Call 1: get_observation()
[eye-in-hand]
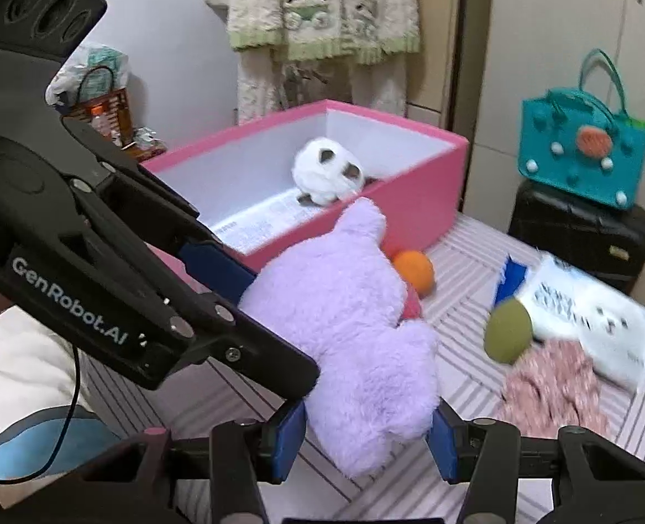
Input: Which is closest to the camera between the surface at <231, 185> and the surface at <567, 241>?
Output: That would be the surface at <231, 185>.
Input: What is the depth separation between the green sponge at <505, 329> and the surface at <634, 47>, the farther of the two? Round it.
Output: About 15 inches further away.
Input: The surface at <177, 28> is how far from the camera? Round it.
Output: I'd estimate 53 inches.
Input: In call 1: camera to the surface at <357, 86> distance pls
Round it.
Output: The camera is 52 inches from the surface at <357, 86>.
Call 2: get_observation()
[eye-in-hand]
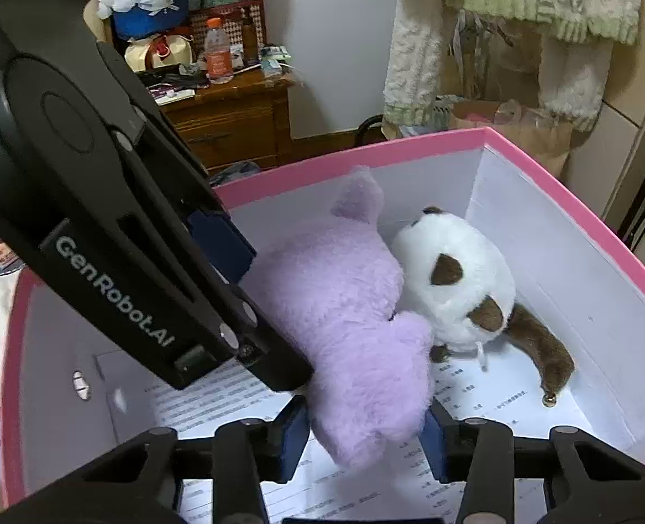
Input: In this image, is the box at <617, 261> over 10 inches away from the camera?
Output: No
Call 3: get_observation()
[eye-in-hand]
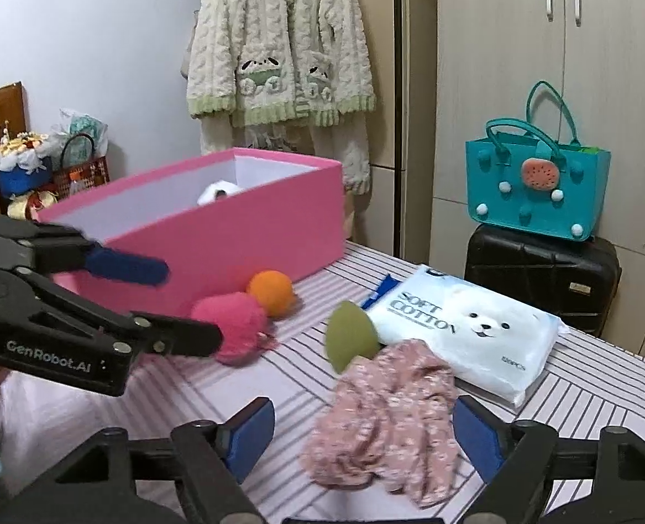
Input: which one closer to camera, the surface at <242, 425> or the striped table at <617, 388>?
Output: Looks like the surface at <242, 425>.
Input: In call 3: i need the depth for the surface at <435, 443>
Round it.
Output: Maybe 8 inches.
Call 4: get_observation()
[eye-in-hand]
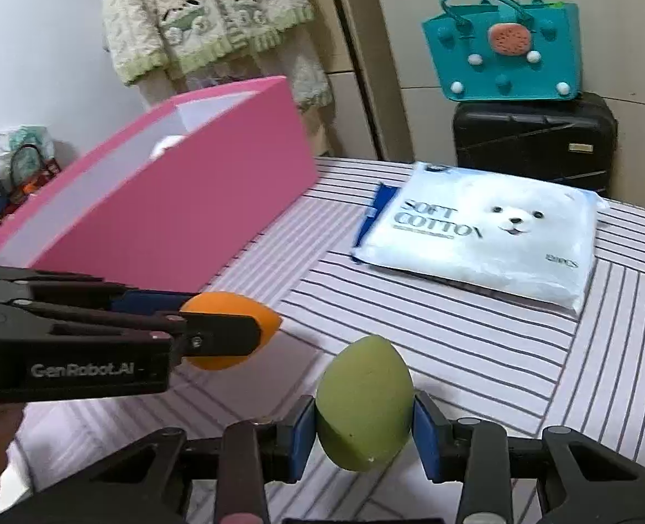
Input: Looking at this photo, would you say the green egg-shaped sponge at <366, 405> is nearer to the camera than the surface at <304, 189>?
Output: Yes
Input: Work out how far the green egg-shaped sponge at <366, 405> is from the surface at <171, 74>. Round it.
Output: Roughly 43 inches.
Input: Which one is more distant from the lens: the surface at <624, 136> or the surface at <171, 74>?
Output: The surface at <171, 74> is farther.
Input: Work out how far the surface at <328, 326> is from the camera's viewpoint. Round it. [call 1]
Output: 6 inches or so.
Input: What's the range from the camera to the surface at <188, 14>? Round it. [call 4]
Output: Its depth is about 35 inches.
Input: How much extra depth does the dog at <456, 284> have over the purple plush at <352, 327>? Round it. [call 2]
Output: 2 inches, approximately.
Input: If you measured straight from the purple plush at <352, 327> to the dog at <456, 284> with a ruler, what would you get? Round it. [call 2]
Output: I get 3 inches.
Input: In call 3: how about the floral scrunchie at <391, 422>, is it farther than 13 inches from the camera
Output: No
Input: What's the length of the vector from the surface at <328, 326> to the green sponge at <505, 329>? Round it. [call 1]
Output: 8 inches or so.
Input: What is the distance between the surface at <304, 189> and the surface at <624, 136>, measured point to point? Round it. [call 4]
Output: Best guess: 35 inches.
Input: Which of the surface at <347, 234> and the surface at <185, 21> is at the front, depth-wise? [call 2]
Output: The surface at <347, 234> sits closer.
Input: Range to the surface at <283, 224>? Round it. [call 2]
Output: It's about 9 inches away.
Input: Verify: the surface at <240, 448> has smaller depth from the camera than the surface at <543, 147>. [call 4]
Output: Yes
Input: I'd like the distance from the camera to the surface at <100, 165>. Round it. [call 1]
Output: 6 inches, roughly.
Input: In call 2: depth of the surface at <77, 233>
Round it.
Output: 3 inches, roughly.
